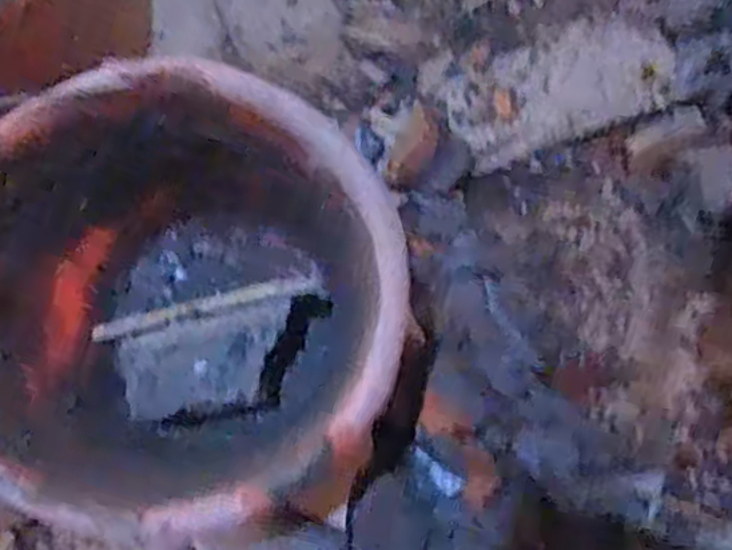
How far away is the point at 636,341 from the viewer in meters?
0.568

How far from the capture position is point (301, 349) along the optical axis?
54.7 centimetres

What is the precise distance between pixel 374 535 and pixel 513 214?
245 mm

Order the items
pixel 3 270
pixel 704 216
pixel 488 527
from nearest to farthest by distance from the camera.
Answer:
pixel 3 270 < pixel 488 527 < pixel 704 216

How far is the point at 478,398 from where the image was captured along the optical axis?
1.732 feet

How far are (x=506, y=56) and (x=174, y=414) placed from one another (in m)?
0.346

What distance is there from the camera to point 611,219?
0.590 m

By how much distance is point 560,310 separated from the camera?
1.865 feet

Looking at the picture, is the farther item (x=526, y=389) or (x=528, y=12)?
(x=528, y=12)

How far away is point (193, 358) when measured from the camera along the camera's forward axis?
0.492 m

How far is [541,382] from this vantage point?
54.7 centimetres

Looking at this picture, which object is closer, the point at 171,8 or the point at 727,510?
the point at 727,510

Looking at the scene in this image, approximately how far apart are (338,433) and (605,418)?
0.243 metres

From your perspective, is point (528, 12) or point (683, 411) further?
point (528, 12)

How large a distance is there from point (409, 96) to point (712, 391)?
0.296 m

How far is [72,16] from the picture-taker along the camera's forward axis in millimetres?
629

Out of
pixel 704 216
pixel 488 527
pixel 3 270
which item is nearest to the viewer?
pixel 3 270

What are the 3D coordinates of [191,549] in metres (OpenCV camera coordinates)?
(-0.116, 0.183, 0.533)

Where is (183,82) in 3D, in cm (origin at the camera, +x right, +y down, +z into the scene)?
(-9.2, -9.7, 42.0)

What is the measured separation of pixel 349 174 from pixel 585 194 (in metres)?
0.252

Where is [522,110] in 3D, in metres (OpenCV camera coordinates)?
(0.113, -0.118, 0.599)

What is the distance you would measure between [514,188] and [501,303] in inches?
3.61

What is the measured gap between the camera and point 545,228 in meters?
0.591
